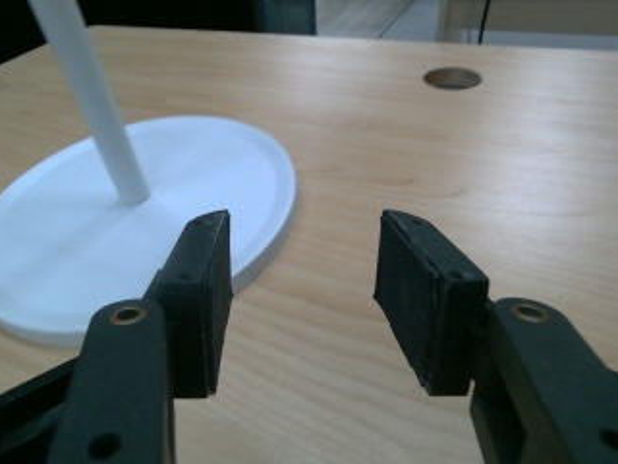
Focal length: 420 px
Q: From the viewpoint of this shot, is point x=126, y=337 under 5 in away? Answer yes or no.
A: Yes.
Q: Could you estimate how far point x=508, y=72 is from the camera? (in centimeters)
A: 38.3 cm.
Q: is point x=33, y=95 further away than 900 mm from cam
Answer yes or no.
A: No.
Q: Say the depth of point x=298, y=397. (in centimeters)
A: 17.3 cm.
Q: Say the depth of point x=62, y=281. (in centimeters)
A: 21.6 cm.
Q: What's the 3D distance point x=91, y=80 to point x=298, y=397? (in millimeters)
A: 184 mm.
